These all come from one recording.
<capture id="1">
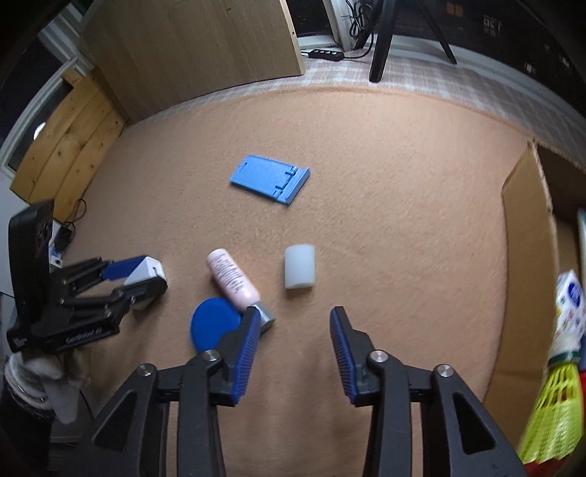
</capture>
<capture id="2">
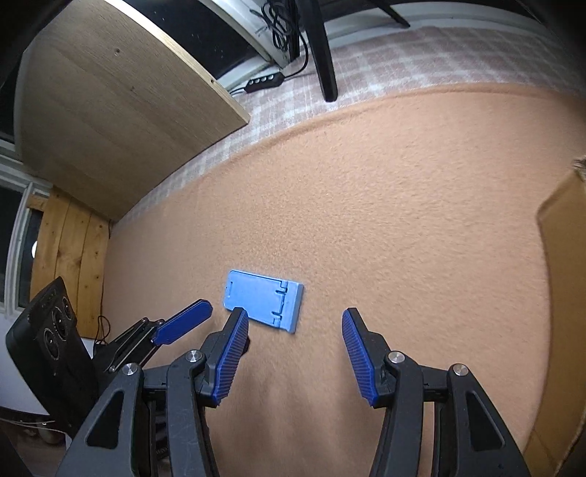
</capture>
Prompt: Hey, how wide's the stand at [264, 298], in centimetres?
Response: 3.7

